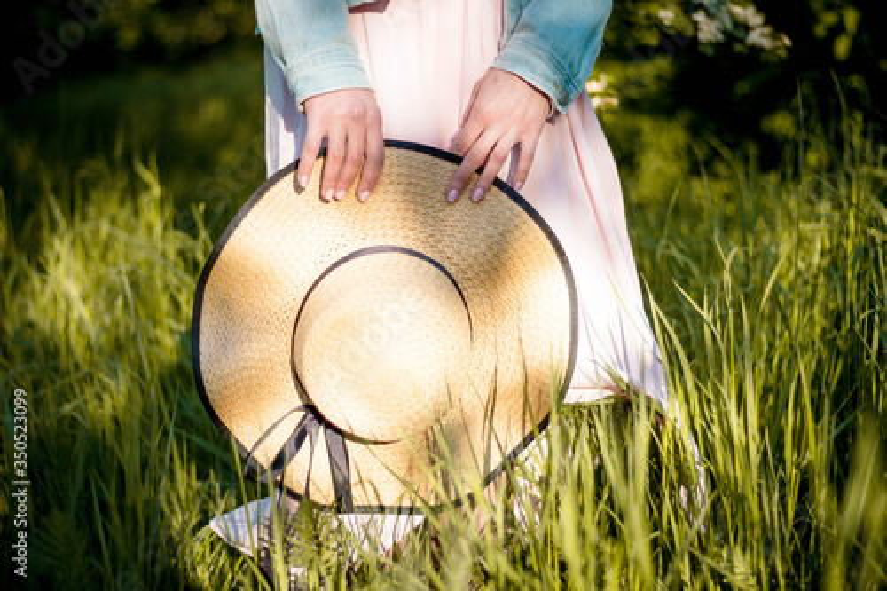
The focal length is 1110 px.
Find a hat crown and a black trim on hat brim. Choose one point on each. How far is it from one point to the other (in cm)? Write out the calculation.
Hat crown: at (382, 345), depth ≈ 115.1 cm
Black trim on hat brim: at (437, 155), depth ≈ 120.5 cm
Difference across the image ≈ 21.1 cm
Depth difference = 120.5 - 115.1 = 5.4 cm
Total distance = √(difference across the image² + depth difference²) = √(21.1² + 5.4²) = 21.8 cm
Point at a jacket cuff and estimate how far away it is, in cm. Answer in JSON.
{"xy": [540, 71], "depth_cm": 119.0}
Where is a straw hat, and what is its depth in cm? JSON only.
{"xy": [384, 334], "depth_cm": 115.2}
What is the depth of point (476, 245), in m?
1.217
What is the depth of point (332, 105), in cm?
117.7
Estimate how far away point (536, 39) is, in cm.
119.1
